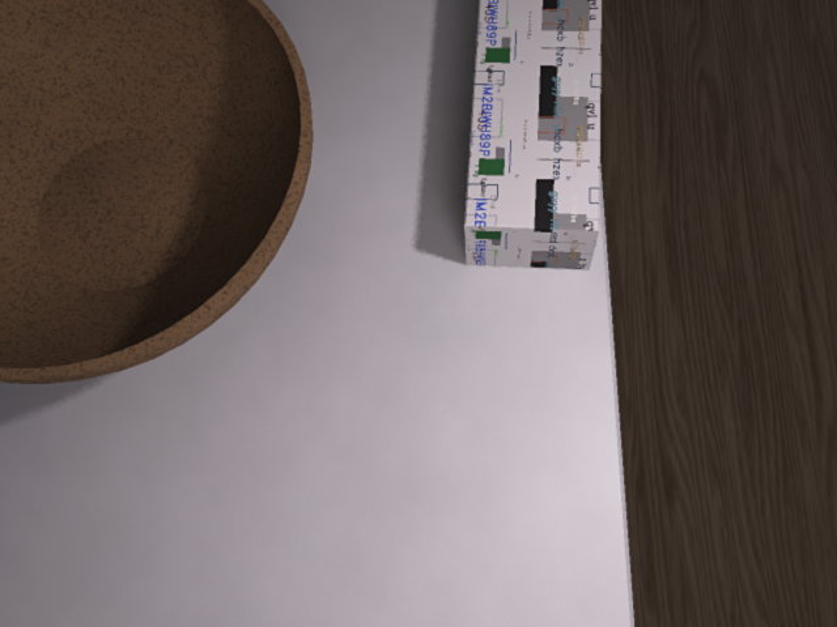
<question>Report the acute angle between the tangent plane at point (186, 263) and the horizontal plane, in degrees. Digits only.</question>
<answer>29</answer>
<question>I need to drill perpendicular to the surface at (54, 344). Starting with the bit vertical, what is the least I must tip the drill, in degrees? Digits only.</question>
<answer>41</answer>
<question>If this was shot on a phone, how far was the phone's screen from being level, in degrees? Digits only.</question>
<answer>21</answer>
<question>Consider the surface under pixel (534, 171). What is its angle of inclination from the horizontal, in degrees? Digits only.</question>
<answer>0</answer>
